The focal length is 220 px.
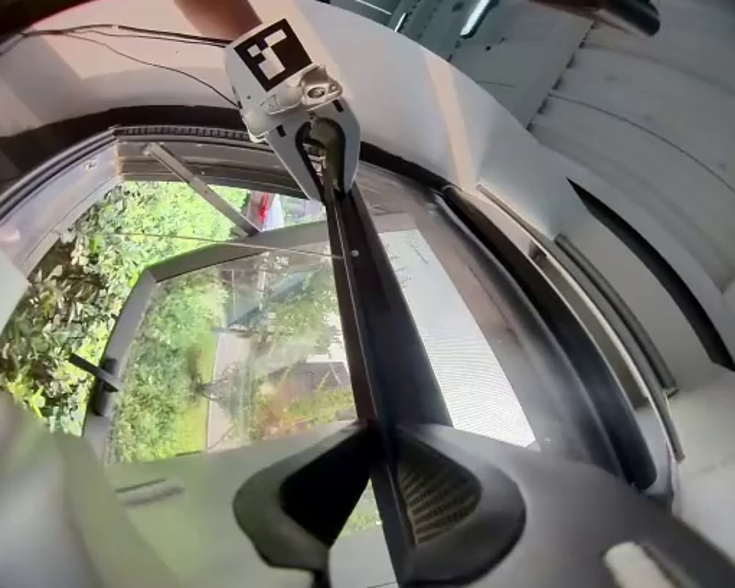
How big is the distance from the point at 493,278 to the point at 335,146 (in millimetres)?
320

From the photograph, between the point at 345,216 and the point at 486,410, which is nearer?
the point at 345,216

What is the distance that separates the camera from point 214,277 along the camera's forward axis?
0.463m

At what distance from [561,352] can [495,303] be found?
13.5cm

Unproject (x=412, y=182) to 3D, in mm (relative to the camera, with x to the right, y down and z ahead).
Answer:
(104, -266, 487)

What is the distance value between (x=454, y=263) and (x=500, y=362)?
0.219m

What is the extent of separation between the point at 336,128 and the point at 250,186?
1.062 feet

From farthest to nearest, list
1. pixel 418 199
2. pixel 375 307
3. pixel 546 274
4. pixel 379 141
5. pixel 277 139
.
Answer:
pixel 546 274
pixel 418 199
pixel 379 141
pixel 277 139
pixel 375 307

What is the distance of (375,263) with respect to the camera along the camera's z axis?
6.08 inches

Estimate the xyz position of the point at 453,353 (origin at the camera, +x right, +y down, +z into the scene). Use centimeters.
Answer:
(14.0, 9.7, 33.1)

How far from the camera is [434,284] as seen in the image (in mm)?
427

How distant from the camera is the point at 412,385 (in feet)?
0.359

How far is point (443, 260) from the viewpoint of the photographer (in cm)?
46.3

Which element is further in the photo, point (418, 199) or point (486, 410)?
point (418, 199)

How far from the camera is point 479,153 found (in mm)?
472

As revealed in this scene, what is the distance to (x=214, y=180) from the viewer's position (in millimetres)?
403

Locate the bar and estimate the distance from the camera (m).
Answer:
[362,307], 0.137 m

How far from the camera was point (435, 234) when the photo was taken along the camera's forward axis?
0.497 m
